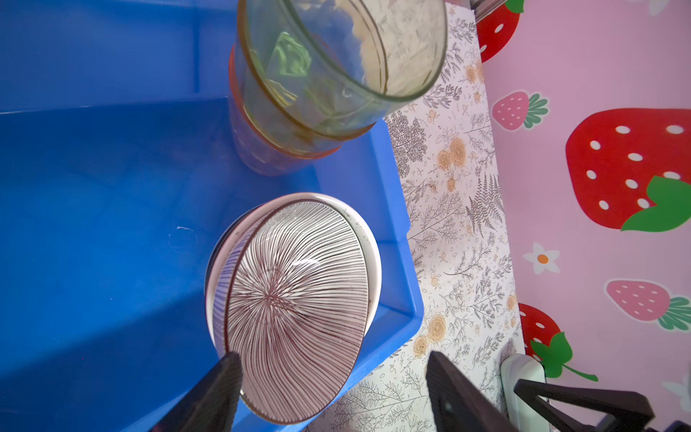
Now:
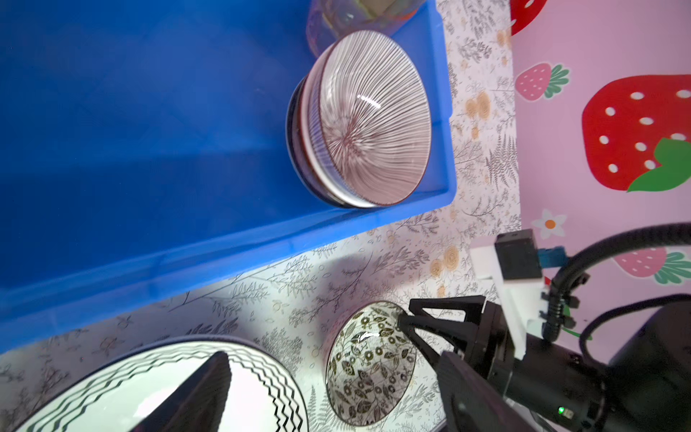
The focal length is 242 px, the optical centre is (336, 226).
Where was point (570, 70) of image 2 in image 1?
[548, 100]
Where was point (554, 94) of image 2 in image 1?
[533, 124]
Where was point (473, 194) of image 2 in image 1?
[455, 252]
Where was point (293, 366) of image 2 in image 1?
out of view
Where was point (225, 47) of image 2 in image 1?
[130, 192]
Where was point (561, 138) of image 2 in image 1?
[546, 171]
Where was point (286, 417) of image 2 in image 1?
out of view
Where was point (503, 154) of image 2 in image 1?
[485, 197]
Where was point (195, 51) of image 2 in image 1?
[89, 211]
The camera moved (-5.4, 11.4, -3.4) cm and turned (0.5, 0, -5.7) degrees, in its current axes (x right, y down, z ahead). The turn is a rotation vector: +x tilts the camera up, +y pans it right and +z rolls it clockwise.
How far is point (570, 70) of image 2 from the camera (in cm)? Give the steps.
In image 1: (548, 100)
Lens distortion: small, but non-square pixels can throw off triangulation
Depth ≈ 46.5 cm
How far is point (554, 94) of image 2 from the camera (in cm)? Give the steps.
In image 1: (533, 124)
Lens distortion: small, but non-square pixels can throw off triangulation
Depth ≈ 48.9 cm
